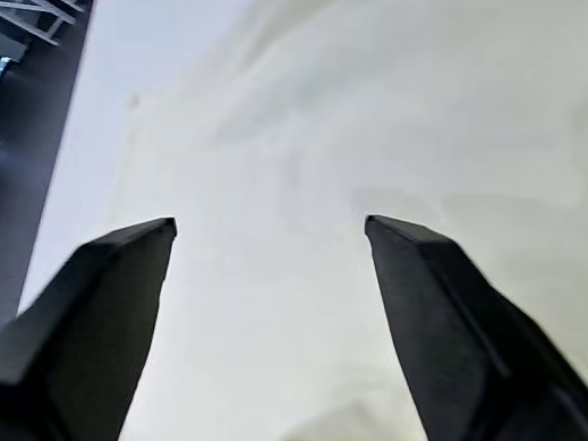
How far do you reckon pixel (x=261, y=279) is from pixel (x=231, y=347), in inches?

1.8 inches

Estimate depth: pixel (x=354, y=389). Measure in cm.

15.1 centimeters

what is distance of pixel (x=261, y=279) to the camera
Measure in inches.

8.4 inches

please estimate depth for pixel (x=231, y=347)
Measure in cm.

21.3 centimeters

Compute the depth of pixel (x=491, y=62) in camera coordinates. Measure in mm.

158 millimeters

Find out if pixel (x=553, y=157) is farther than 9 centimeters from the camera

Yes

